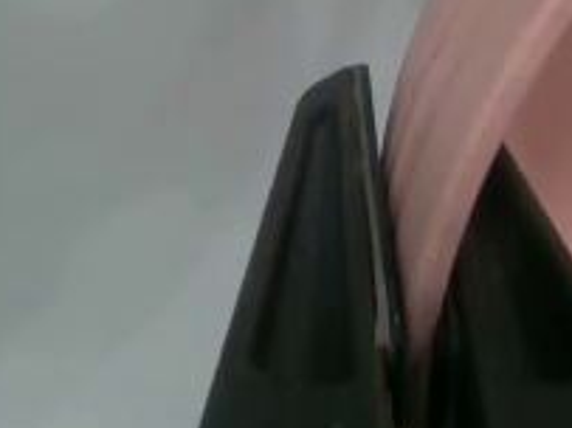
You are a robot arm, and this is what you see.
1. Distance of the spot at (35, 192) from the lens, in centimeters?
It's about 21.7 centimeters away.
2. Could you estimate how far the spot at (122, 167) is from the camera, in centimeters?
Roughly 23.1 centimeters.
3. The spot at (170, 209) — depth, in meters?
Somewhere near 0.259 meters.
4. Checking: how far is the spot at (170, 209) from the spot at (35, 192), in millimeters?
Approximately 49 millimeters.
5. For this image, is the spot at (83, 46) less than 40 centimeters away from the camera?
yes
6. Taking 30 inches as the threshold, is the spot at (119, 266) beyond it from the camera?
no
